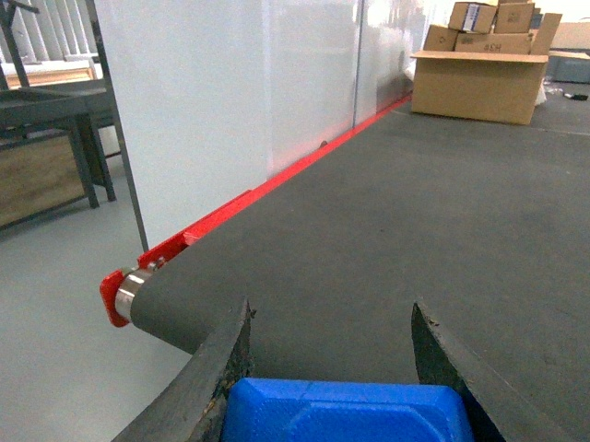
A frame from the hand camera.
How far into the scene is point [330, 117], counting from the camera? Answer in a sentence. Relative to the camera, point [330, 117] sits at a depth of 1145 mm.
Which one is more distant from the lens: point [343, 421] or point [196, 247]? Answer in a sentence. In terms of distance to the camera, between point [343, 421] and point [196, 247] the larger belongs to point [196, 247].
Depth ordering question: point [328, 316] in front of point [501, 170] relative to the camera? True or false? True
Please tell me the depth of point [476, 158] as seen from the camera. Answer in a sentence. Point [476, 158] sits 1017 mm from the camera.
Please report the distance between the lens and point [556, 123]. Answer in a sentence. The distance between the lens and point [556, 123] is 1394 mm.
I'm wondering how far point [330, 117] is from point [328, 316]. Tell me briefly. Straight-line distance, point [328, 316] to point [330, 117]: 819 mm.
